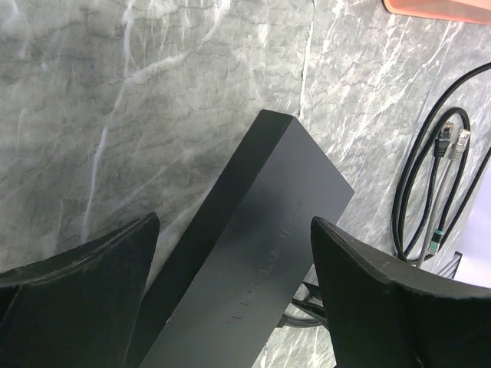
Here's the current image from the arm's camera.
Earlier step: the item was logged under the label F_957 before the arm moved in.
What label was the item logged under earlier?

It was logged under the label F_957.

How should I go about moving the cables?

Lift the coil gently and avoid tugging on the connectors or bending the wires sharply.

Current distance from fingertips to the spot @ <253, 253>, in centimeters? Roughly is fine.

3

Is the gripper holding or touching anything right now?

Its two dark fingers are on either side of a black rectangular object, but it isn't clear whether they are touching it.

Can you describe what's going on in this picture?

Two dark gripper fingers reach in from the bottom over a black, box-shaped object on a grey, marble-patterned surface. Coiled cables lie to the right, and part of an orange object shows at the top right corner.

